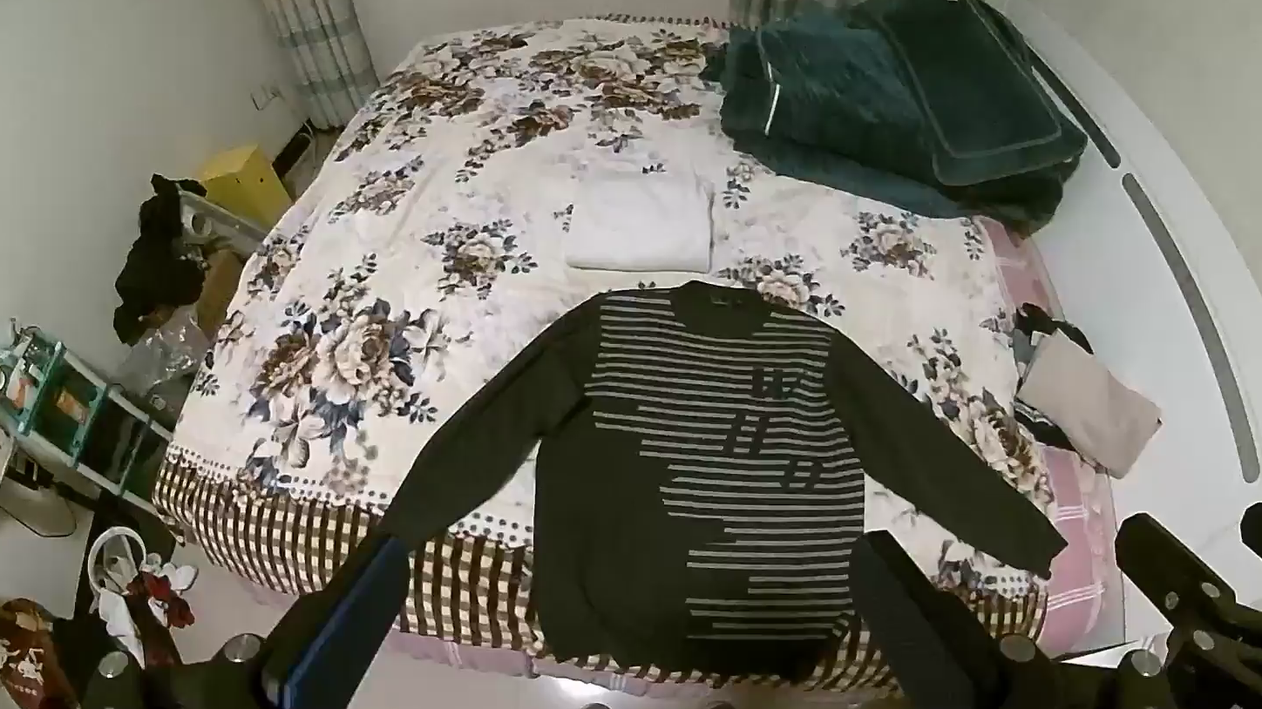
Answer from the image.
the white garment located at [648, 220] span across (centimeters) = 25
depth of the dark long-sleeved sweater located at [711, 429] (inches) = 31
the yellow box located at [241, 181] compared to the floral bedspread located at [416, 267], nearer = floral bedspread
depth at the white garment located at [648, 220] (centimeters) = 95
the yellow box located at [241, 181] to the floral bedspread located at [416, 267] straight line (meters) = 1.10
